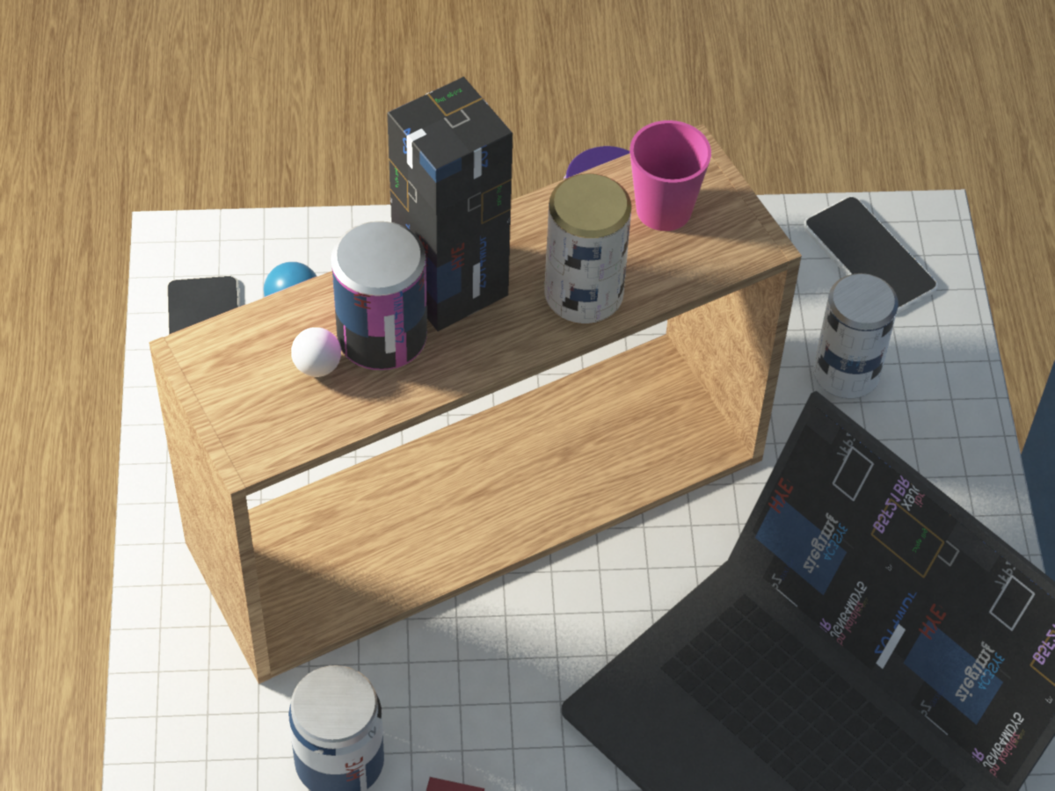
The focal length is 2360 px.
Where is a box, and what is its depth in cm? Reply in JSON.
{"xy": [454, 196], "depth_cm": 181.7}
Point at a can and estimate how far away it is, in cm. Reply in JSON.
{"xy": [380, 295], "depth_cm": 183.5}
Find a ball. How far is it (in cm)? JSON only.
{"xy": [316, 351], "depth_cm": 188.8}
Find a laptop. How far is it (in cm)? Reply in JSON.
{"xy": [840, 642], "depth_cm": 212.5}
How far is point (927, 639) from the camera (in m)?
2.058
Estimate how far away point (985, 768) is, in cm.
206.0
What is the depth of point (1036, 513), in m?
2.849
